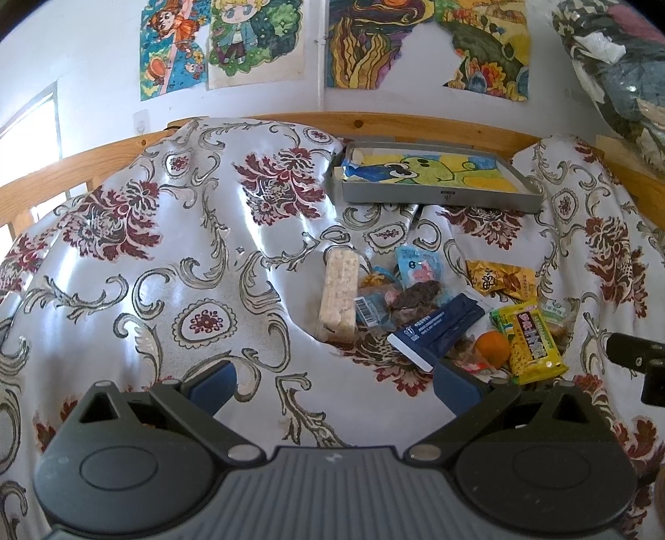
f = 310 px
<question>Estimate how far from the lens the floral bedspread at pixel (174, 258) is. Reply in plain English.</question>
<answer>13.5 inches or so.</answer>
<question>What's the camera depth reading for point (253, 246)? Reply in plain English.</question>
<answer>It's 14.3 inches away.</answer>
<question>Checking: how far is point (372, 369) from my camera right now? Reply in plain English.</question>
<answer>Estimated at 9.7 inches.</answer>
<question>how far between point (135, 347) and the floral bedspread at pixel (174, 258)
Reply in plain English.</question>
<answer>Close to 5.5 inches.</answer>
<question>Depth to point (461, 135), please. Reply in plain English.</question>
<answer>Depth: 24.1 inches.</answer>
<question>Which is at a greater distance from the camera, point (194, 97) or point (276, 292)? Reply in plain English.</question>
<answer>That's point (194, 97).</answer>
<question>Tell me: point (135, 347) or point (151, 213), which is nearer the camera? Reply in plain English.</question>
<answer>Point (135, 347), by the look of it.</answer>
